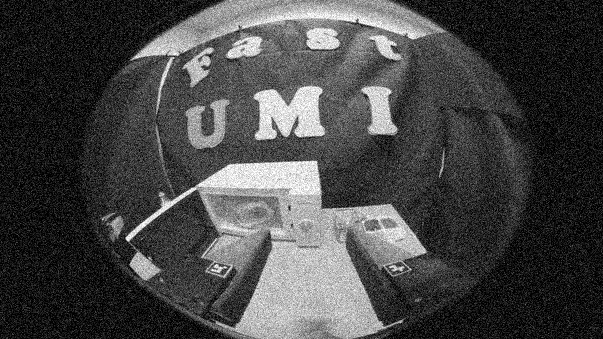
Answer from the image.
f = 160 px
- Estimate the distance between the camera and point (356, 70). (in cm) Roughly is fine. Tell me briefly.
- Point (356, 70) sits 57 centimetres from the camera.
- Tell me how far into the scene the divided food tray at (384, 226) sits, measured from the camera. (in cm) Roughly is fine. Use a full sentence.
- From the lens, the divided food tray at (384, 226) is about 48 centimetres away.
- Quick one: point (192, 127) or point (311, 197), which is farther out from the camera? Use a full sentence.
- In this photo, of point (311, 197) and point (192, 127), the more distant one is point (192, 127).
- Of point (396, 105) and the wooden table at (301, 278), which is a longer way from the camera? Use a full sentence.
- From the camera's viewpoint, the farther of point (396, 105) and the wooden table at (301, 278) is point (396, 105).
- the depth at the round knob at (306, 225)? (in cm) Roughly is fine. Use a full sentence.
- The distance from the camera to the round knob at (306, 225) comes out to 39 centimetres.
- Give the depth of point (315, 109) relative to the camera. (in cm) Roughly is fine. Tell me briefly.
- Along the camera's viewing axis, point (315, 109) is 67 centimetres out.
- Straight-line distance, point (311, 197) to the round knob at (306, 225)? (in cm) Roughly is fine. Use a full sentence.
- In the real scene, point (311, 197) and the round knob at (306, 225) are separated by 10 centimetres, point to point.
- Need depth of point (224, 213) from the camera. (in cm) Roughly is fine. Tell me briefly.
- The distance from the camera to point (224, 213) is 52 centimetres.
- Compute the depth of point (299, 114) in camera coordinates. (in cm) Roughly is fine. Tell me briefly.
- The distance between the lens and point (299, 114) is 69 centimetres.
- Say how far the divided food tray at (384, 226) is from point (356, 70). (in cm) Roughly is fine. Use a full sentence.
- The divided food tray at (384, 226) and point (356, 70) are 84 centimetres apart.
